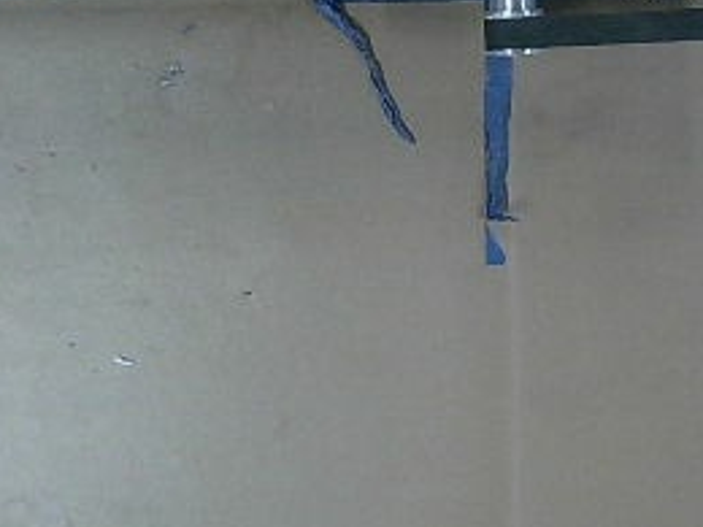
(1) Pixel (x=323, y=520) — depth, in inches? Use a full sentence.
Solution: Pixel (x=323, y=520) is at a depth of 19.0 in.
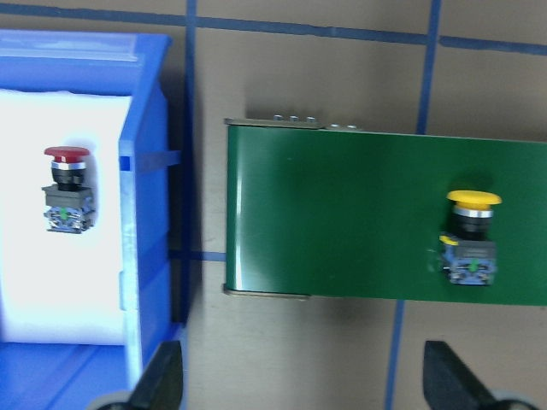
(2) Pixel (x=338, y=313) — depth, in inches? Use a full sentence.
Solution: Pixel (x=338, y=313) is at a depth of 17.5 in.
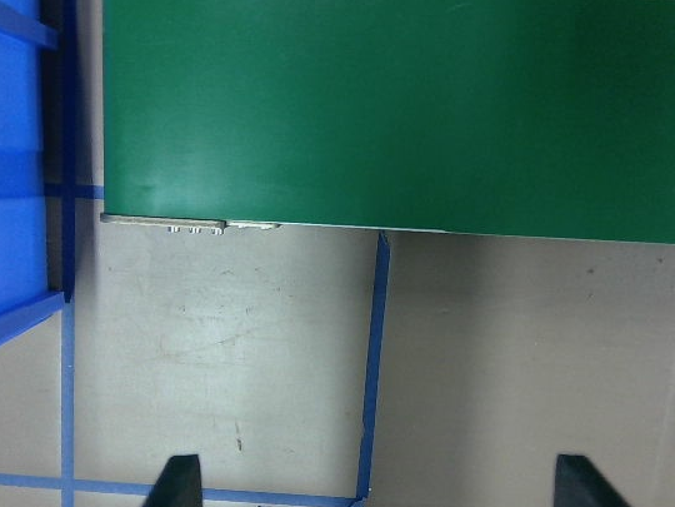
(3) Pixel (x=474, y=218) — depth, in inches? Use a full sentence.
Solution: Pixel (x=474, y=218) is at a depth of 14.6 in.
